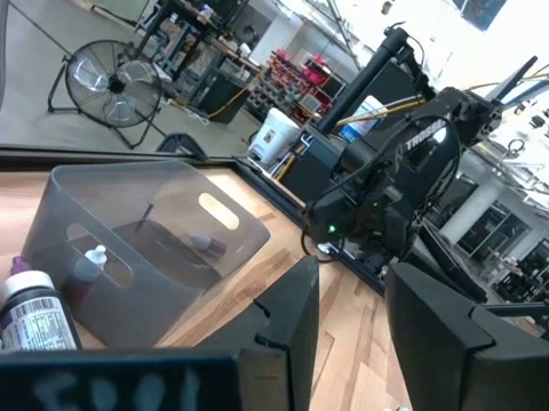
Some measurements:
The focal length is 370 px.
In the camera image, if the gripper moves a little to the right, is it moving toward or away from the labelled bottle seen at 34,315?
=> Away from.
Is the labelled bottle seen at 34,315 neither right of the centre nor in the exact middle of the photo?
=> Yes.
